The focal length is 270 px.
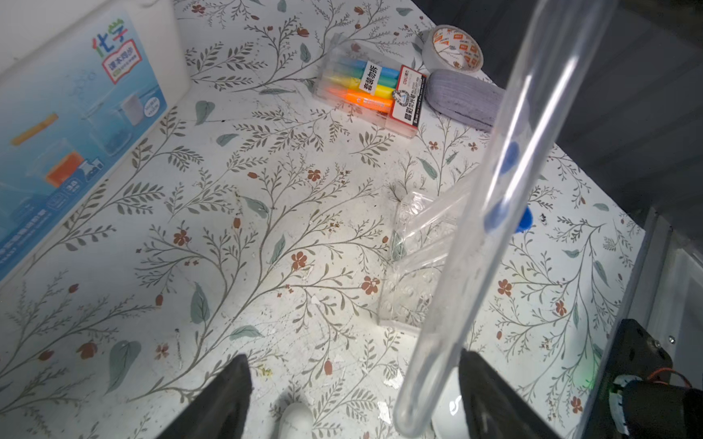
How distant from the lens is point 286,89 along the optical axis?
0.327 meters

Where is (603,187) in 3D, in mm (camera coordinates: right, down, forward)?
(432, -52, 456)

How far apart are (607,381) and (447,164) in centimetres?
29.2

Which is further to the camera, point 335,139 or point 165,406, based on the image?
point 335,139

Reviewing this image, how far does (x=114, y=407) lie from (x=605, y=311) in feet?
1.674

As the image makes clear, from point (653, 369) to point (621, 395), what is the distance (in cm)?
8.2

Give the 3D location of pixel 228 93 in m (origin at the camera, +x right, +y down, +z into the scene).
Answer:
(-0.139, -0.133, 0.305)

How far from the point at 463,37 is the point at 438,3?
0.129m

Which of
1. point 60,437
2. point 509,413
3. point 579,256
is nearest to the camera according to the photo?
point 509,413

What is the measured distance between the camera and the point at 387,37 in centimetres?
40.1

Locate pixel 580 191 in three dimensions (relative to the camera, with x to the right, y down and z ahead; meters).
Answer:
(0.339, -0.038, 0.396)

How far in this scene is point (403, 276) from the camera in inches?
11.28

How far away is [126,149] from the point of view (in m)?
0.243

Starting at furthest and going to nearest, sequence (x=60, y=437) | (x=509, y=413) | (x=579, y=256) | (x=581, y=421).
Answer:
(x=579, y=256) → (x=581, y=421) → (x=60, y=437) → (x=509, y=413)

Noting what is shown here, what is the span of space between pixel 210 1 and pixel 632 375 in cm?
65.5

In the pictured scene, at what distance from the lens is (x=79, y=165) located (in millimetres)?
206

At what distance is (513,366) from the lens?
11.29 inches

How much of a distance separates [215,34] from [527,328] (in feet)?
1.599

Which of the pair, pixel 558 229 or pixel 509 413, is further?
pixel 558 229

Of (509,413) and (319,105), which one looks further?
(319,105)

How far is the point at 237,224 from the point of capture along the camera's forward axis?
0.263 meters

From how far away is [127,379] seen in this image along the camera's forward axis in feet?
0.684

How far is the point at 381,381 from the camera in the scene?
0.823 feet
